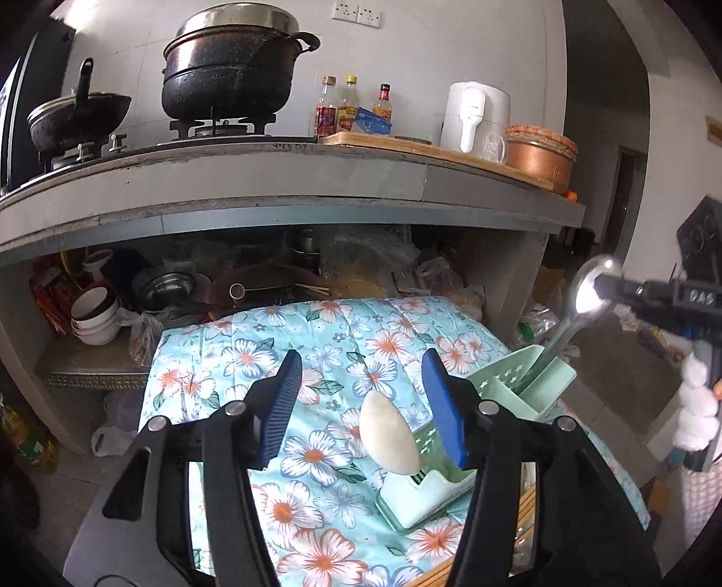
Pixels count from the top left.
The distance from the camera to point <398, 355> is 38.8cm.
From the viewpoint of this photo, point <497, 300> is 72.2cm away.
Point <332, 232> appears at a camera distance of 56.2cm.
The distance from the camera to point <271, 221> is 37.6cm.
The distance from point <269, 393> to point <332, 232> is 50.0cm.
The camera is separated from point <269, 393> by 8.6cm.
